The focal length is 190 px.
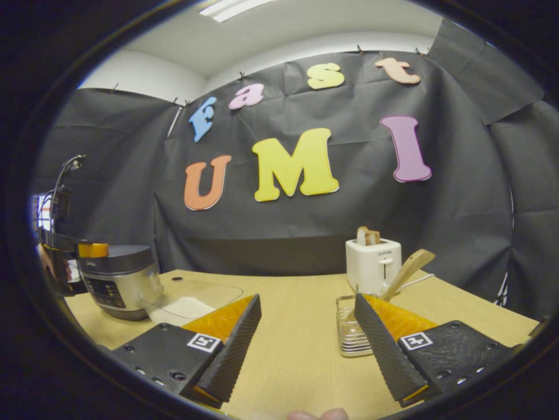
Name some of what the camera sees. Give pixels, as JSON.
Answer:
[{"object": "chopstick holder", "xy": [350, 327]}, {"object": "rice cooker", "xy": [117, 280]}, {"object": "wooden spoon", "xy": [407, 271]}]

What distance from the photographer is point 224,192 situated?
874 mm

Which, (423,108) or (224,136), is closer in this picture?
(423,108)

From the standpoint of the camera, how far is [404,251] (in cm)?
56.7

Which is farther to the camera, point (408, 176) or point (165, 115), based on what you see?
point (165, 115)

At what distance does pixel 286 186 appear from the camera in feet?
2.457

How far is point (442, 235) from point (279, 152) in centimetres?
74.7

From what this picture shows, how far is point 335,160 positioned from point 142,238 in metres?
1.195

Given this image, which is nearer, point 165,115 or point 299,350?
point 299,350

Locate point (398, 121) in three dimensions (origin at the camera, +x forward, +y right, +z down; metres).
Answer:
(0.561, 0.439, -0.409)

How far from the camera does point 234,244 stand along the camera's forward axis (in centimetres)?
81.7

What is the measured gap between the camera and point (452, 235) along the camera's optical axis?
468 mm

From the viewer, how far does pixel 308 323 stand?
1.079 feet

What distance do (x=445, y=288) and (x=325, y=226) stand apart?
470 millimetres

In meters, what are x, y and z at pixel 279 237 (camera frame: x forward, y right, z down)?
(0.735, -0.001, 0.120)

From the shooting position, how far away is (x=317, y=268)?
27.17 inches

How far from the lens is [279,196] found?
0.760 m

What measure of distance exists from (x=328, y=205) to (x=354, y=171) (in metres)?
0.170
